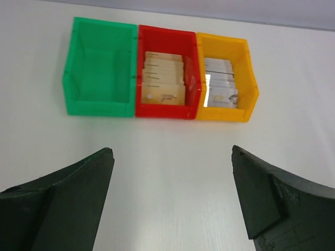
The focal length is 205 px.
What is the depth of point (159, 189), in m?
0.380
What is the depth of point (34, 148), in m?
0.364
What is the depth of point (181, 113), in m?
0.408
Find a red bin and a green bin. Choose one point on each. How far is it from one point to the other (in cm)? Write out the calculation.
Red bin: pixel (191, 78), depth ≈ 41.4 cm
Green bin: pixel (99, 78), depth ≈ 43.4 cm
Offset in the image plane ≈ 19.3 cm
Depth offset = 43.4 − 41.4 = 2.0 cm
Total distance = √(offset in the image plane² + depth offset²) = √(19.3² + 2.0²) = 19.4 cm
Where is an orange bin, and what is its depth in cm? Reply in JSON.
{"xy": [249, 89], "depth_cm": 42.5}
